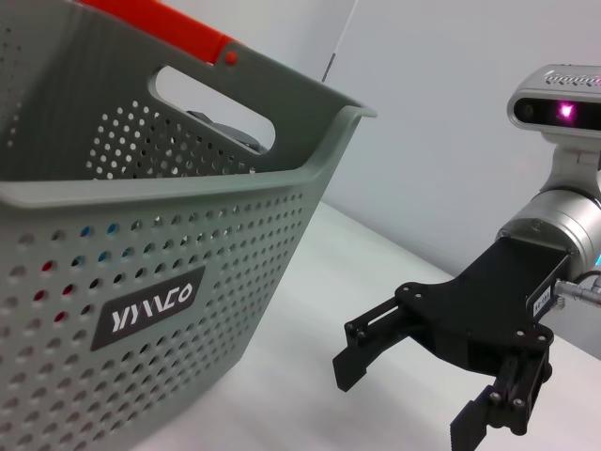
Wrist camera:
**Question:** what depth is the storage bin at (x=142, y=236) at
Give it in inches. No need to be exact.
**Answer:** That's 8 inches.

**Question:** Give me the depth of the spot at (x=159, y=287). Give it in inches. No need to be exact.
**Answer:** 9 inches.

**Question:** i need the depth for the orange-red strip at (x=168, y=23)
Give it in inches. No need to be exact.
**Answer:** About 16 inches from the camera.

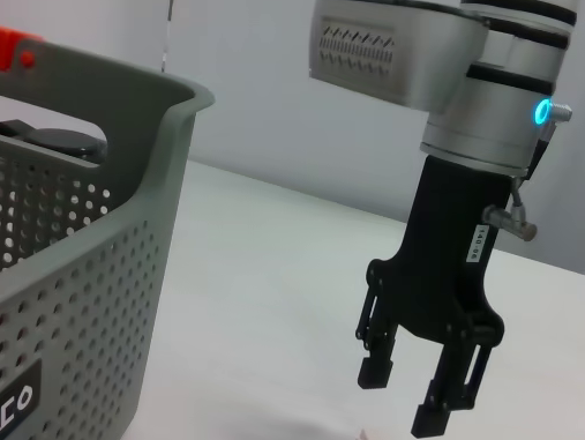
**Question:** what depth is the spot at (x=358, y=103) at
Give it in inches. No need to be exact.
**Answer:** That's 34 inches.

**Question:** Give me the depth of the spot at (x=229, y=62). Give it in inches. No need to be exact.
**Answer:** 34 inches.

**Question:** i need the depth for the spot at (x=113, y=422)
Give it in inches. No need to be exact.
**Answer:** About 14 inches from the camera.

